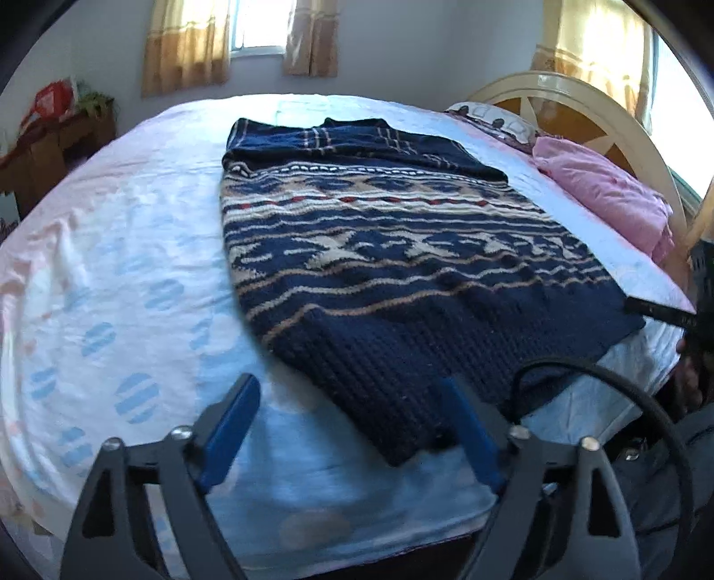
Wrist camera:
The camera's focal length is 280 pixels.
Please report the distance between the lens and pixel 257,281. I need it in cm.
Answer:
15.4 cm
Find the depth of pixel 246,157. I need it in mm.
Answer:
304 mm
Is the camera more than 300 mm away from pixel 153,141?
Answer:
yes
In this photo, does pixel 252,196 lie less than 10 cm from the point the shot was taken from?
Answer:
no
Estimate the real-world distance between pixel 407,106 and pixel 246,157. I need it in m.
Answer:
1.195 m
